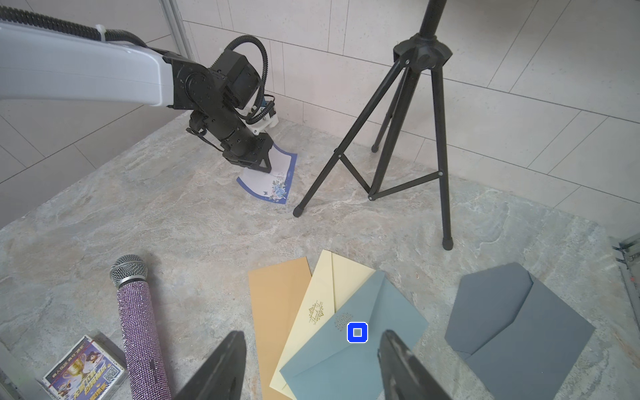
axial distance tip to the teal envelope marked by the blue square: 17.4 cm
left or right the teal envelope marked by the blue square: right
